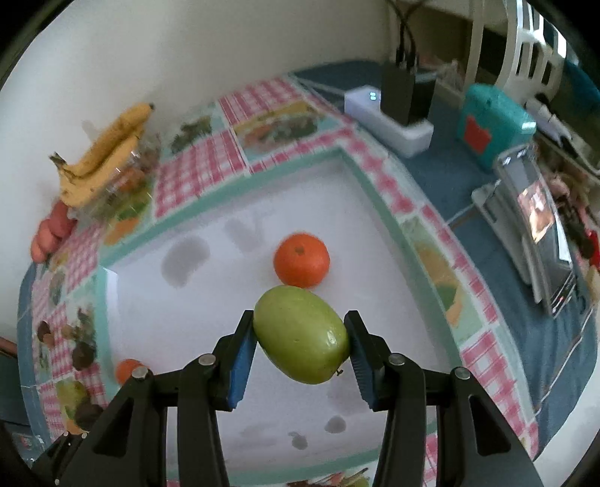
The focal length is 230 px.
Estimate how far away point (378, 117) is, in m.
0.205
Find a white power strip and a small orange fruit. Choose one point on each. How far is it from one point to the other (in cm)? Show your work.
White power strip: at (361, 102), depth: about 21.9 cm
Small orange fruit: at (300, 261), depth: about 14.7 cm
Difference in the image plane: about 19.9 cm
Depth difference = 21.9 - 14.7 = 7.2 cm
Straight-line distance = sqrt(difference in the image plane^2 + depth difference^2) = sqrt(19.9^2 + 7.2^2) = 21.2 cm
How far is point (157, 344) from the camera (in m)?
0.173
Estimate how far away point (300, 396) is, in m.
0.142
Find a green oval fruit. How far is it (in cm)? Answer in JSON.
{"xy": [299, 330], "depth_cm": 9.0}
